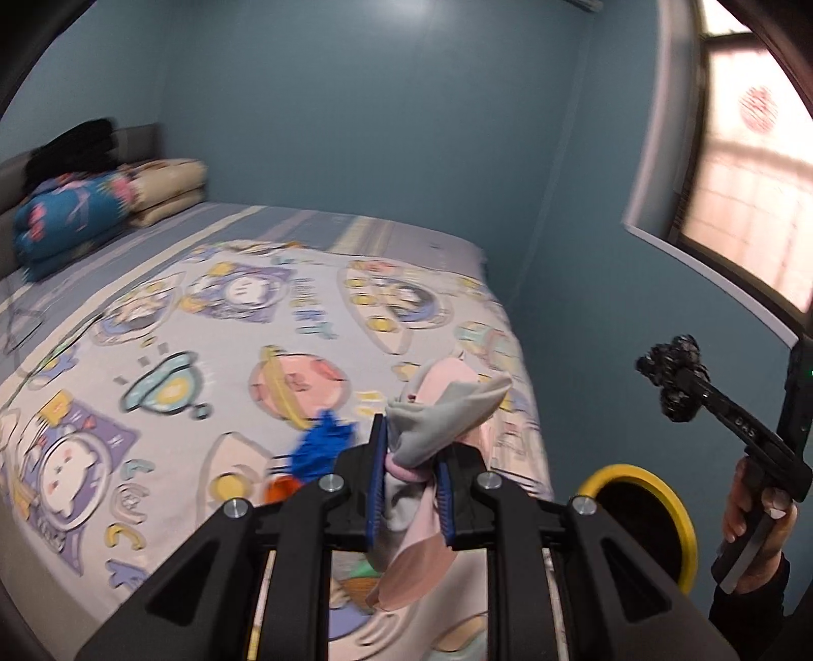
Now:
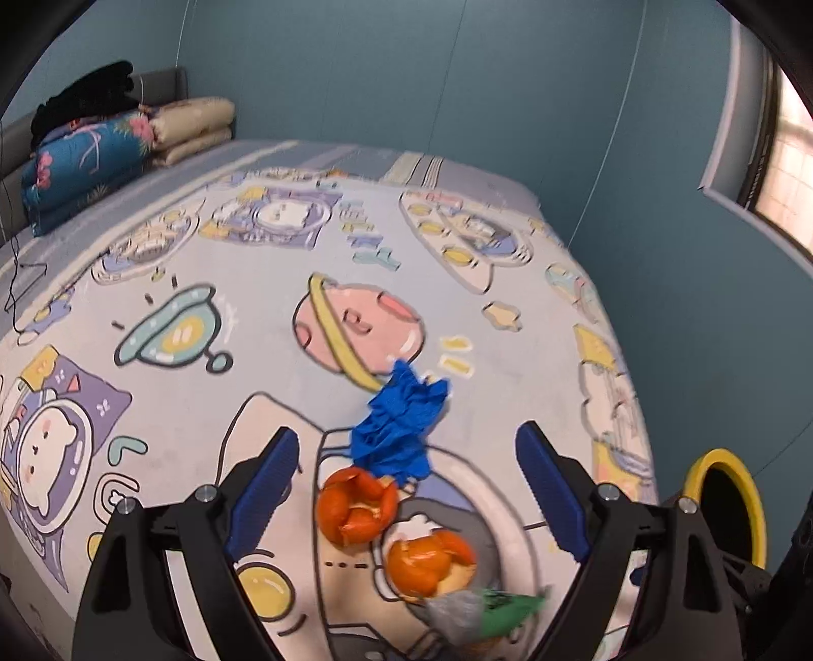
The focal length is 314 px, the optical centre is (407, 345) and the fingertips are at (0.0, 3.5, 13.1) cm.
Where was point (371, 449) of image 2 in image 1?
[300, 465]
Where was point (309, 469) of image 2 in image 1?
[264, 479]
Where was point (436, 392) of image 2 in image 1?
[345, 430]
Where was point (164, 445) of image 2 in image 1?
[165, 465]
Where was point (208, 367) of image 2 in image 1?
[193, 414]
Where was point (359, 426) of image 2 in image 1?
[295, 453]
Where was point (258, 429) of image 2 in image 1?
[231, 455]
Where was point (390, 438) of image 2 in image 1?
[312, 458]
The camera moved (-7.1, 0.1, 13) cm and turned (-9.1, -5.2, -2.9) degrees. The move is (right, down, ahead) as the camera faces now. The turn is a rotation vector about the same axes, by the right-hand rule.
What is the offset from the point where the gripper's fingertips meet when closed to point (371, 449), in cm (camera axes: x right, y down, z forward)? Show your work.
Same point in image 1: (300, 465)
Lens distortion: too large to triangulate
Depth by eye ≈ 22.1 cm
Right of the camera ≈ -2.6 cm
Down from the camera ≈ 7.6 cm
Offset = (right, down, depth) - fingertips = (-2.6, 7.6, 22.1) - (0.0, 3.5, 13.1) = (-2.6, 4.1, 9.0) cm
If I closed now, would that point be between the fingertips? no
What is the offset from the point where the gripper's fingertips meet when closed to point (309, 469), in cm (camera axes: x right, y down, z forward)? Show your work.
Same point in image 1: (264, 479)
Lens distortion: too large to triangulate
Depth by eye ≈ 22.6 cm
Right of the camera ≈ -7.7 cm
Down from the camera ≈ 9.8 cm
Offset = (right, down, depth) - fingertips = (-7.7, 9.8, 22.6) - (0.0, 3.5, 13.1) = (-7.7, 6.3, 9.5) cm
If I closed now, would that point be between the fingertips? no
